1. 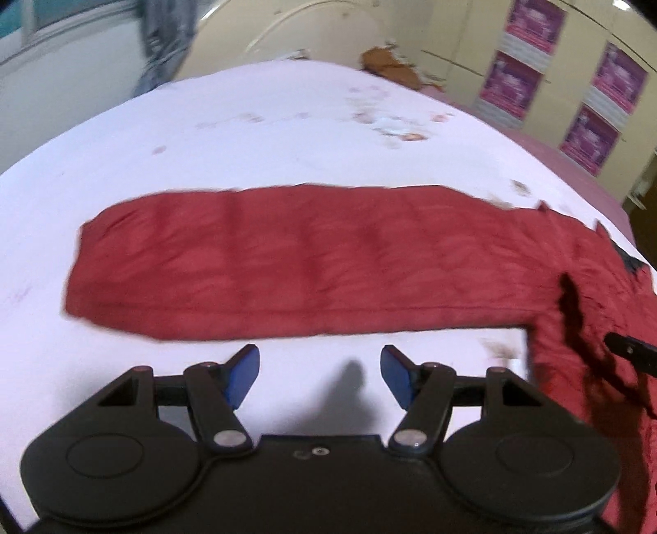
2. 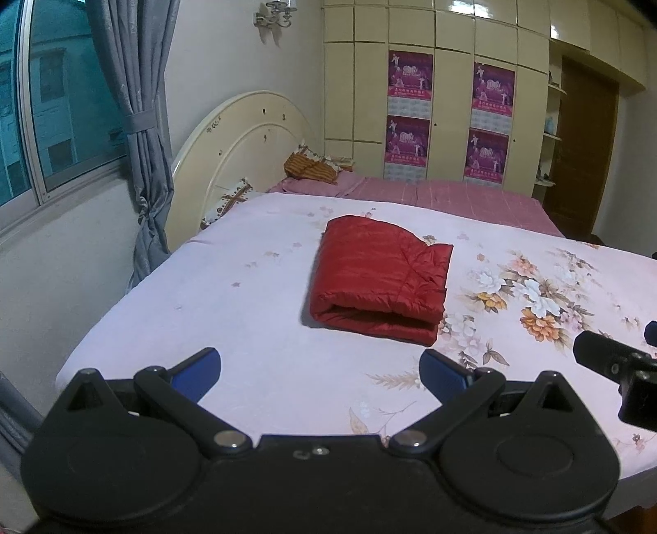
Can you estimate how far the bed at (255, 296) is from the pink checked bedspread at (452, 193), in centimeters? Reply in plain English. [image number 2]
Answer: Around 176.0cm.
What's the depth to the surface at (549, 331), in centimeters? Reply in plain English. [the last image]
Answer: Roughly 46.3cm from the viewpoint.
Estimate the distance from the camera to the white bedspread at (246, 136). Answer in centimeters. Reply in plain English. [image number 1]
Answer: 31.2cm from the camera.
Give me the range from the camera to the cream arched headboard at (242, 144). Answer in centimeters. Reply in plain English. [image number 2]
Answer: Depth: 139.9cm.
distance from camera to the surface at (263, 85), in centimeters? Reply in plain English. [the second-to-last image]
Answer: That's 43.2cm.
